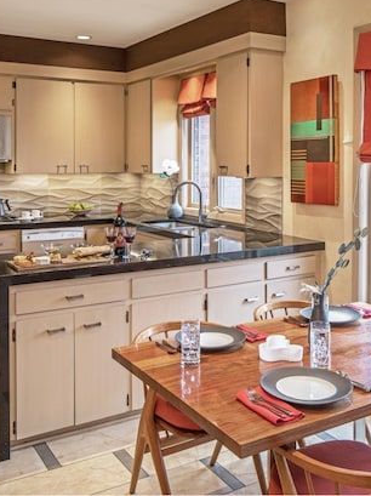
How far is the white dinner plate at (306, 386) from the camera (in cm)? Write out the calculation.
Edges: (259, 382), (352, 391)
Real size ≈ 29.7 cm
Size in the image = sqrt((352 - 259)^2 + (391 - 382)^2) = 93 px
Focal length ≈ 580 px
Depth = focal length * real size / size in the image = 580 * 29.7 / 93 = 185.2 cm
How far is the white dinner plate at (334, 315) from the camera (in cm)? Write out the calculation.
Edges: (299, 315), (362, 315)
Real size ≈ 29.0 cm
Size in the image = 362 - 299 = 63 px
Depth = focal length * real size / size in the image = 580 * 29.0 / 63 = 267.0 cm
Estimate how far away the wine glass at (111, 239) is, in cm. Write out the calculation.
Edges: (110, 227), (113, 251)
Real size ≈ 14.1 cm
Size in the image = sqrt((113 - 110)^2 + (251 - 227)^2) = 24 px
Depth = focal length * real size / size in the image = 580 * 14.1 / 24 = 340.8 cm
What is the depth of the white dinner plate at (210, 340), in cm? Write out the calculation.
Edges: (174, 339), (245, 337)
Real size ≈ 28.3 cm
Size in the image = sqrt((245 - 174)^2 + (339 - 337)^2) = 71 px
Depth = focal length * real size / size in the image = 580 * 28.3 / 71 = 231.2 cm
